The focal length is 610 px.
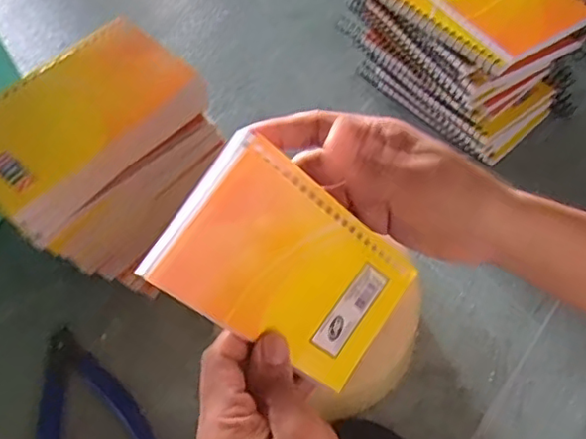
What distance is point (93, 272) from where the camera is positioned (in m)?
0.426

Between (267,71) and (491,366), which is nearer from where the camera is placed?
(491,366)

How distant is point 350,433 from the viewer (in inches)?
14.09

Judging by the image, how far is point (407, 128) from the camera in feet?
0.940

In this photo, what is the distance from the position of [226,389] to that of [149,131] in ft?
0.582

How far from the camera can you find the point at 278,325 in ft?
1.003

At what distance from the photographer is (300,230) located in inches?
11.74

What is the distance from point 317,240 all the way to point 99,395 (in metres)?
0.206

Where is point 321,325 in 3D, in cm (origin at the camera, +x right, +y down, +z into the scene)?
(1.6, 5.6, 32.0)

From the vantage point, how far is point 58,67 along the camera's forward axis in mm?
383

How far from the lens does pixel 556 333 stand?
402 millimetres

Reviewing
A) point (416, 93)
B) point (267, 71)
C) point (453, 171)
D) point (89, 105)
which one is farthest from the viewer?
point (267, 71)

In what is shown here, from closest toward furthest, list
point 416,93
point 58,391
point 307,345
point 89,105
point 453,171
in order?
1. point 453,171
2. point 307,345
3. point 89,105
4. point 58,391
5. point 416,93

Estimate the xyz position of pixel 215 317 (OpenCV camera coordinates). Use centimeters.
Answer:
(-3.5, 4.6, 28.8)

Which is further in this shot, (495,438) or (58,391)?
(58,391)

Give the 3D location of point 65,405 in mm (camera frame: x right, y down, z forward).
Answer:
(-148, 122, 417)

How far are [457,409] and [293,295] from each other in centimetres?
15.9

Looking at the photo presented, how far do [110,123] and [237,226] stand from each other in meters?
0.136

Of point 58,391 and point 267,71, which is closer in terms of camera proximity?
point 58,391

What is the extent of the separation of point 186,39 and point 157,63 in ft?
0.769

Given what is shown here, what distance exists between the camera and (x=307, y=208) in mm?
295

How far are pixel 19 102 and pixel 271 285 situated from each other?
191 mm

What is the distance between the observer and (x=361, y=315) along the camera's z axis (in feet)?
1.075
